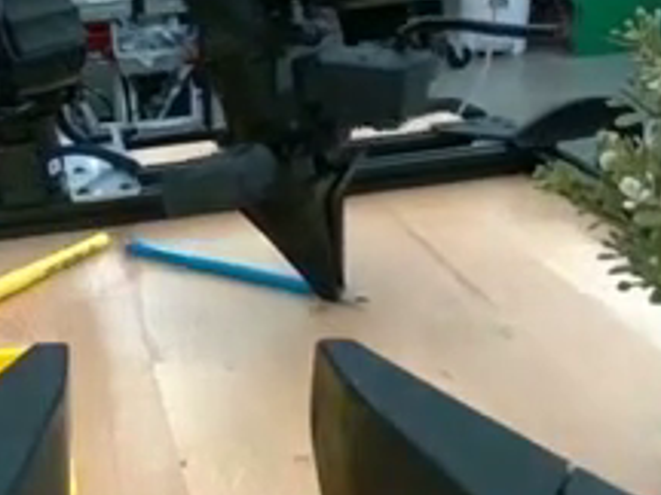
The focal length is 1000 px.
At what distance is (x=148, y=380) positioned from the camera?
48.5 cm

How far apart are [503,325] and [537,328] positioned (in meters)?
0.016

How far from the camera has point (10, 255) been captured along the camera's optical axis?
2.083ft

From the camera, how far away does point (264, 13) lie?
507 millimetres

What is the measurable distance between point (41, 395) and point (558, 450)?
0.376 m

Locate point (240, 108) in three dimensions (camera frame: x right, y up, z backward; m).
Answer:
(-0.049, 0.074, -0.528)

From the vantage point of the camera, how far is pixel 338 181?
0.548m

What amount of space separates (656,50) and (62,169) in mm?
452

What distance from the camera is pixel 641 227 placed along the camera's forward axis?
0.329 m

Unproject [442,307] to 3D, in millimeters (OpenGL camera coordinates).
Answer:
(56, -32, -560)

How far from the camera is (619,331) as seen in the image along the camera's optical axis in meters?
0.535

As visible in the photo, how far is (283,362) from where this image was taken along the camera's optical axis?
1.651ft

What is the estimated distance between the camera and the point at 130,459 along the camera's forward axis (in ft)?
1.379

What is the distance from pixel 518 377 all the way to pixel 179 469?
0.554 feet

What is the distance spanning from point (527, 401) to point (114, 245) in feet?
0.977

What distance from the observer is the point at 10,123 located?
2.117 feet

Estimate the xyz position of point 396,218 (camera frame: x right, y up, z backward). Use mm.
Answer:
(40, 20, -690)
